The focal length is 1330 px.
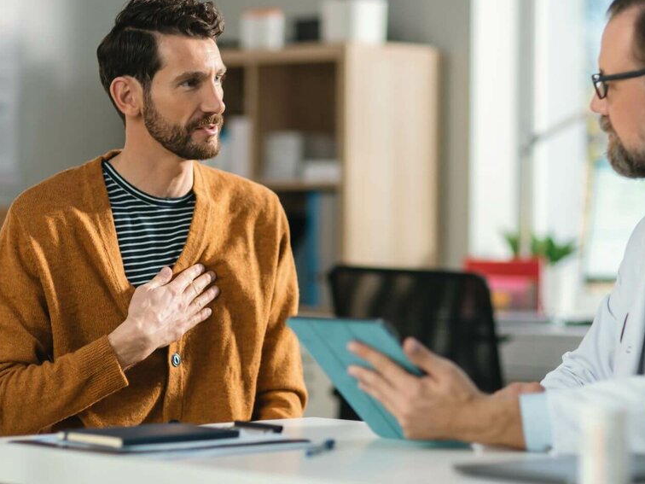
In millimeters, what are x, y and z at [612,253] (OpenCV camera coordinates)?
(973, 40, 4504)

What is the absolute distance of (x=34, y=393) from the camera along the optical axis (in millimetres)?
2114

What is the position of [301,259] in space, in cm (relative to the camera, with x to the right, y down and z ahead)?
(-7, 6, 443)

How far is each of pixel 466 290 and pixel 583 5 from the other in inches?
65.4

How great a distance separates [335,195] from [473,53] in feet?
2.19

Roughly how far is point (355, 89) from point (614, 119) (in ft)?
7.85

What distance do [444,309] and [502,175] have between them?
1347 mm

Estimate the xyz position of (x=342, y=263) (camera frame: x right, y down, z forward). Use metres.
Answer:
(0.06, 0.07, 4.15)

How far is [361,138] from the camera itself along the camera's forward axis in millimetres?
4307

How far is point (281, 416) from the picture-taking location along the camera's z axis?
94.1 inches

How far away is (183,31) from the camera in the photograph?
239 cm

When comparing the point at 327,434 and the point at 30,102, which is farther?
the point at 30,102

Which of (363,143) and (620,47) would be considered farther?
(363,143)

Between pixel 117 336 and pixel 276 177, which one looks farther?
pixel 276 177

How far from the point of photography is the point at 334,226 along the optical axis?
4.36 m

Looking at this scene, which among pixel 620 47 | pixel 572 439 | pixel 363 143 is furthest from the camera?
pixel 363 143

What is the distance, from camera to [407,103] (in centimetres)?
441

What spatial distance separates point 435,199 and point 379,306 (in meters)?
1.16

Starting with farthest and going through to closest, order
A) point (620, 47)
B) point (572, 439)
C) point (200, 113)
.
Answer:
point (200, 113) → point (620, 47) → point (572, 439)

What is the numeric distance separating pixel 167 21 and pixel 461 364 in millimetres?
1353

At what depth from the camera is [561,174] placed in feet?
15.2

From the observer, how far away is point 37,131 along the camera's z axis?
4.39 m

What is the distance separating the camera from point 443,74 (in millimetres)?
4525
